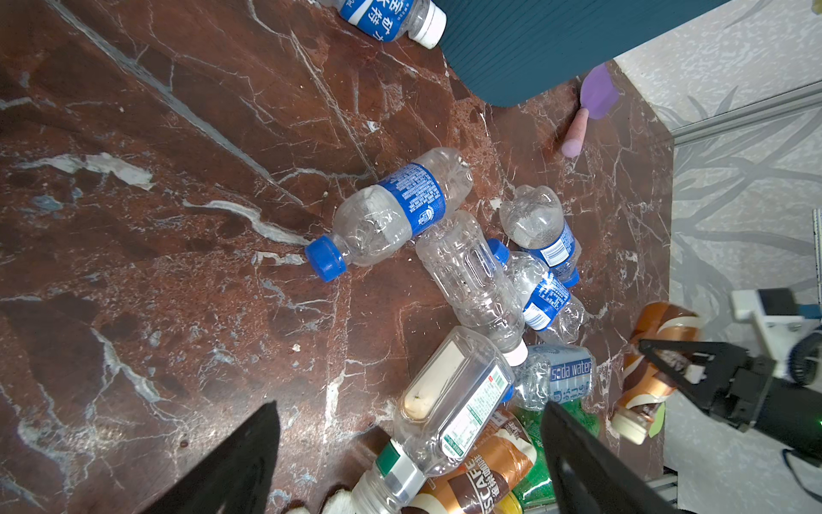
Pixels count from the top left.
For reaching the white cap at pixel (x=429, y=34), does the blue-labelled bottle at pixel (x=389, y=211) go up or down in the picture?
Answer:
Up.
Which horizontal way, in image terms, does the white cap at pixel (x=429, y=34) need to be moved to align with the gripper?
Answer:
Left.
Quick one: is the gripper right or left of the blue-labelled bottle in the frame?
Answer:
Right.
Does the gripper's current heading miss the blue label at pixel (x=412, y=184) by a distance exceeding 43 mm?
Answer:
No.
